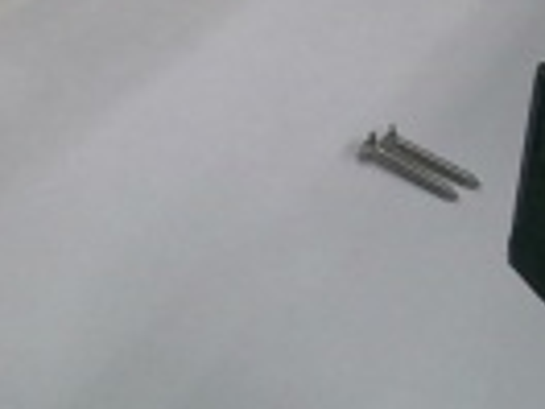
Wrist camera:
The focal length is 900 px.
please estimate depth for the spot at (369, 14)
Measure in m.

It's roughly 0.249 m from the lens.

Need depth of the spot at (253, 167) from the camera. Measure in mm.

209 mm from the camera.

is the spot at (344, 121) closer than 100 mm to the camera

no

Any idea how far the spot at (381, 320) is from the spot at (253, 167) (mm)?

I get 45 mm.

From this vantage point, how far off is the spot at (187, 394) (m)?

Looks like 0.173 m.

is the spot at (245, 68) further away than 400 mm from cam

no

